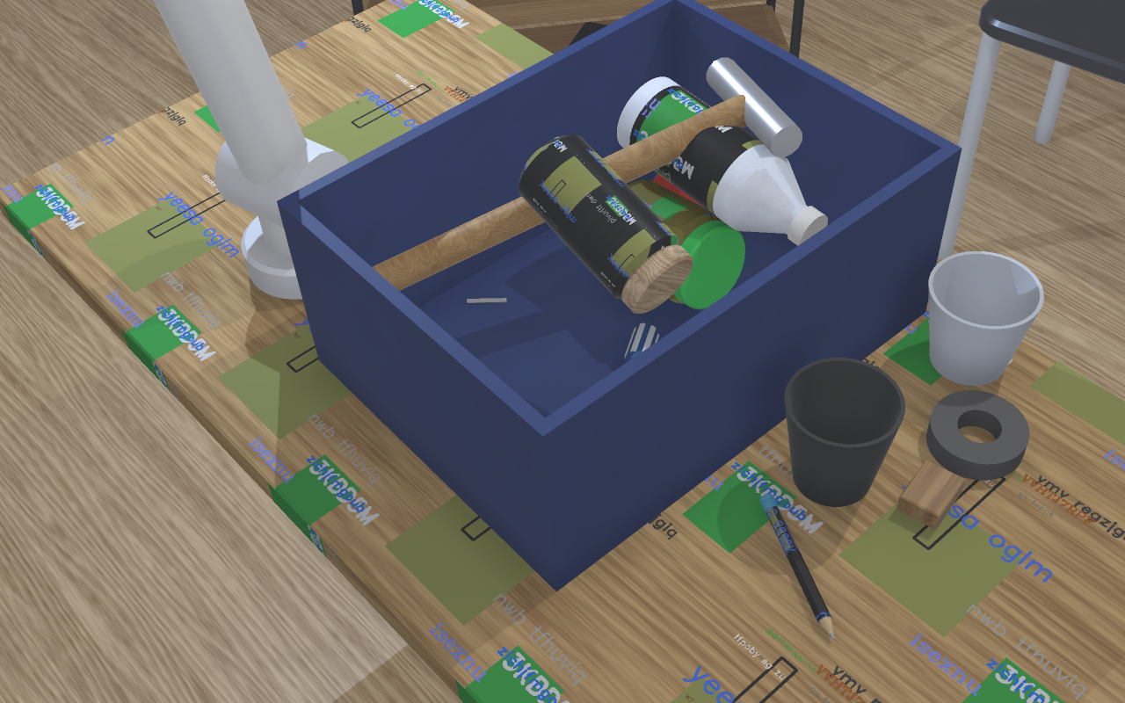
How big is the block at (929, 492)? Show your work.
Physical size ≈ 3.3 cm
Edges: (911, 481), (951, 507)
Size in pixels = √((951 − 911)² + (507 − 481)²) = 48 px
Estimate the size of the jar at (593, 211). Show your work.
Physical size ≈ 14.1 cm
Edges: (535, 151), (672, 294)
Size in pixels = √((672 − 535)² + (294 − 151)²) = 198 px
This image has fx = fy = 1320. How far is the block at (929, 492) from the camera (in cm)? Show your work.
Distance from the camera = focal length × physical size ÷ size in pixels = 1320 × 3.3 ÷ 48 = 90.8 cm
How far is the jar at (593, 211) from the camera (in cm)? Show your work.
Distance from the camera = focal length × physical size ÷ size in pixels = 1320 × 14.1 ÷ 198 = 94.0 cm
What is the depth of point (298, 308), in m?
1.12
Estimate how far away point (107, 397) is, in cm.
206.0
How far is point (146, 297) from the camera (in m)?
1.14
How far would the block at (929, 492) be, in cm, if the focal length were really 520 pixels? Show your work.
Distance from the camera = focal length × physical size ÷ size in pixels = 520 × 3.3 ÷ 48 = 35.8 cm
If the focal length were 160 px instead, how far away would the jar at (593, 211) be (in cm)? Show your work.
Distance from the camera = focal length × physical size ÷ size in pixels = 160 × 14.1 ÷ 198 = 11.4 cm
